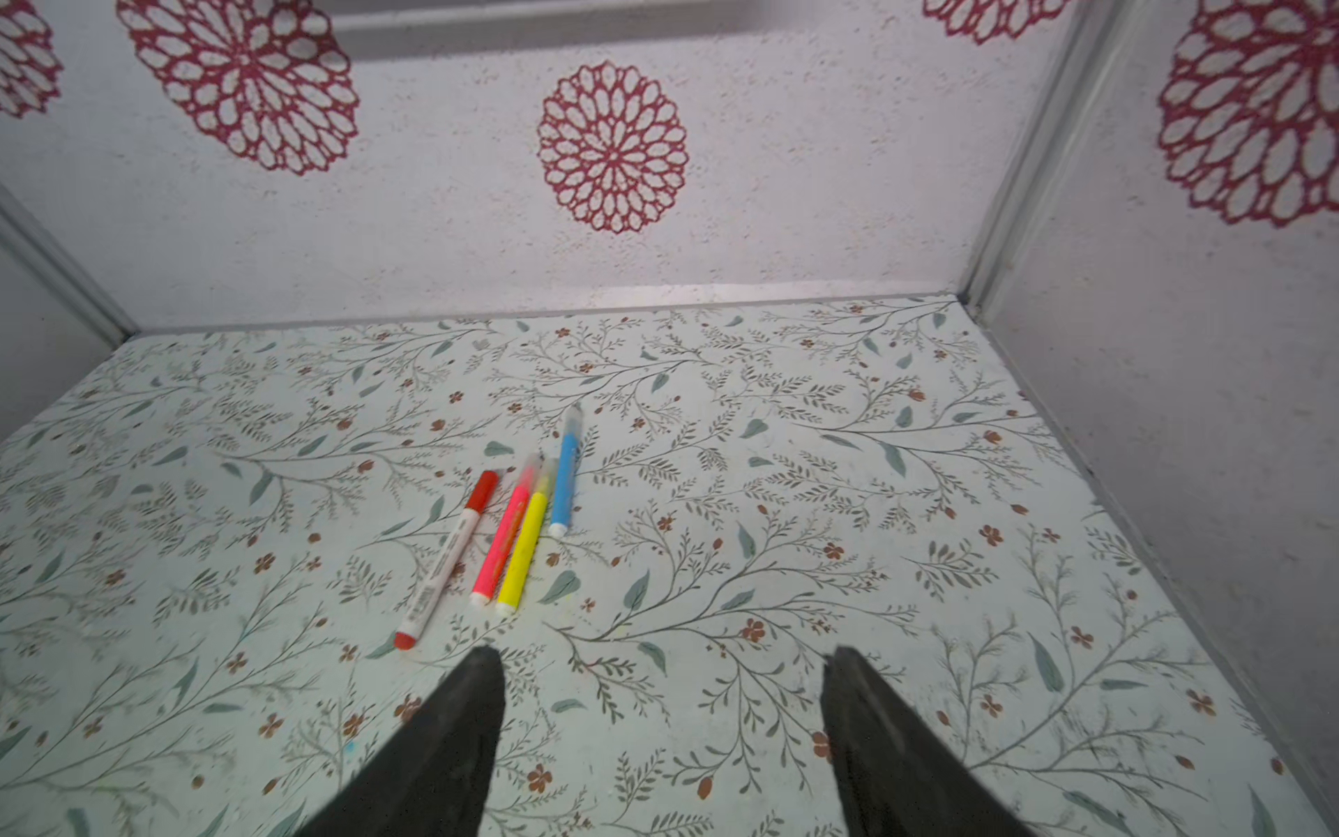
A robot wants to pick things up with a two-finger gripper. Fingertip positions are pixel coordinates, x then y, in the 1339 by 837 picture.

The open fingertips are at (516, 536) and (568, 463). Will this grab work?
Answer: No

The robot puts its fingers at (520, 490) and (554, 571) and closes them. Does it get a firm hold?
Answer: No

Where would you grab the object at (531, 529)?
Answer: [[501, 495], [587, 500]]

